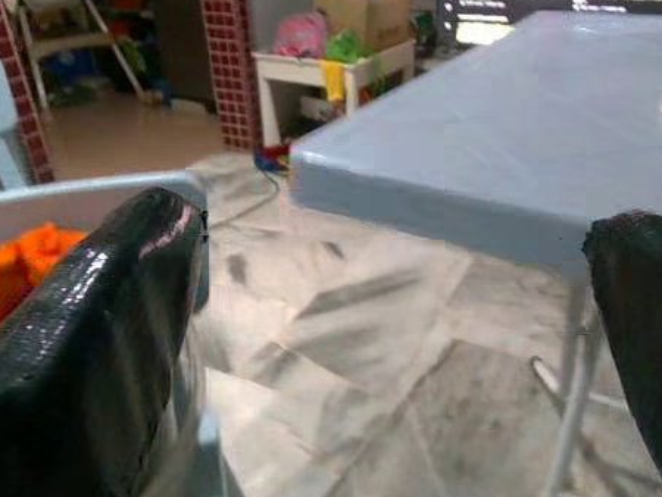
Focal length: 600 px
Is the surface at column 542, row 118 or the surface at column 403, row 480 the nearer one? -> The surface at column 542, row 118
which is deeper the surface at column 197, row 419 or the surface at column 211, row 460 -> The surface at column 211, row 460
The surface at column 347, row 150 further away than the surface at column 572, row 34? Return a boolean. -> False
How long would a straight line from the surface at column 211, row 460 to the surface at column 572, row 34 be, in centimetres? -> 75.2 centimetres
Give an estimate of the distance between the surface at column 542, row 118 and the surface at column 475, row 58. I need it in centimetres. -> 24.4 centimetres
